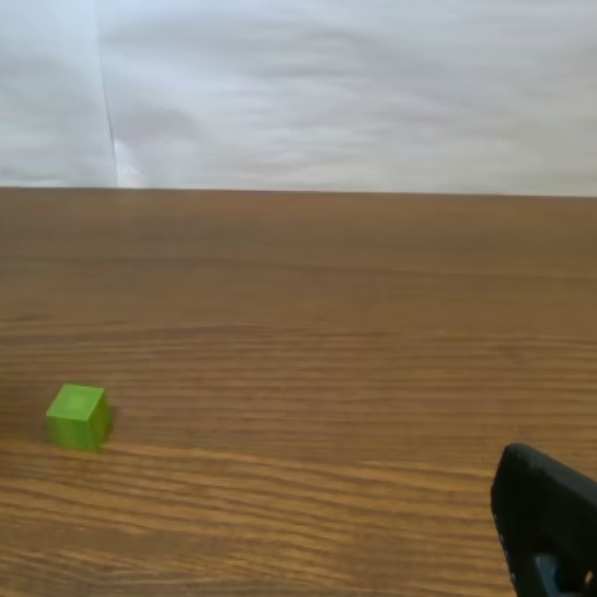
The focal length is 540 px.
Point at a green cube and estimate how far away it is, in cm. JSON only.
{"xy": [78, 417], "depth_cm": 31.3}
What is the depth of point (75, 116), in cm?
61.6
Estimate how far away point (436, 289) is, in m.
0.452
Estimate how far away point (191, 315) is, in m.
0.432
